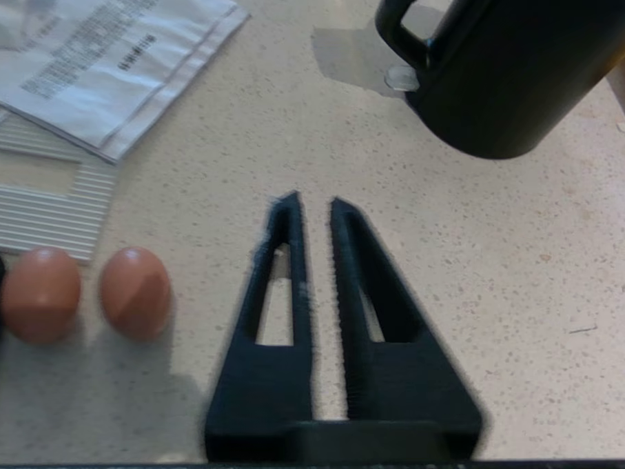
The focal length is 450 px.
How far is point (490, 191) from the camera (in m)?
0.381
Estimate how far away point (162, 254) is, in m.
0.321
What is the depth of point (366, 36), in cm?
44.6
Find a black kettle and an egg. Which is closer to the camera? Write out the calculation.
Black kettle: at (538, 30), depth ≈ 29.4 cm
Egg: at (42, 280), depth ≈ 26.4 cm
Depths: 26.4 < 29.4
Answer: egg
